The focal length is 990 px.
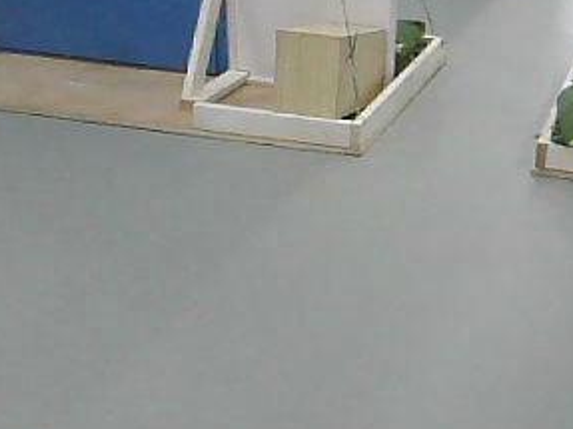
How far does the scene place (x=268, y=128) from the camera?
3.051m

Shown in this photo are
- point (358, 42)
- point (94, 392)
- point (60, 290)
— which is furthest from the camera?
point (358, 42)

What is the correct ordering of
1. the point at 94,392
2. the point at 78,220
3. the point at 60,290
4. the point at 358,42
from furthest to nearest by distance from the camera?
the point at 358,42 → the point at 78,220 → the point at 60,290 → the point at 94,392

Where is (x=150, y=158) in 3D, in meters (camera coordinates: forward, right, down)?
(2.907, -0.382, -0.158)

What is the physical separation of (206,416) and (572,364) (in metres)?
0.702

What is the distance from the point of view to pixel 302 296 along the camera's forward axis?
211.2cm

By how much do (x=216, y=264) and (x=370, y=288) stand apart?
1.182 ft

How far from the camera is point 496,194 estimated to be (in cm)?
264.2

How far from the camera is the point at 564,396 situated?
1.753m

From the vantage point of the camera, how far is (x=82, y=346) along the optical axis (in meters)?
1.943

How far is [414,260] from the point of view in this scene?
2270mm

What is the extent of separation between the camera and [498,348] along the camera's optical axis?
1905 mm

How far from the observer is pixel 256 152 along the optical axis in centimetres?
295.7

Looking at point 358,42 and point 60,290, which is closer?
point 60,290

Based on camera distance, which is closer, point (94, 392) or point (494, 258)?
point (94, 392)

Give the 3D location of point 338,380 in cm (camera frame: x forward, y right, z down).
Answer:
(180.6, 9.5, 30.5)

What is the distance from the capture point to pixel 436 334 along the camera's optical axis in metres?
1.955

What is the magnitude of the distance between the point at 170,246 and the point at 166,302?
273 mm

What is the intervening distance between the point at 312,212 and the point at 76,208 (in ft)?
1.934

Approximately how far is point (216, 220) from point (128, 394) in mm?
782

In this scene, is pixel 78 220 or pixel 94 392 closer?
pixel 94 392

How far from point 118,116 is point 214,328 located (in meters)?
1.397

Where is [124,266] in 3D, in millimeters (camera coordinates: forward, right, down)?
(2260, -355, 117)
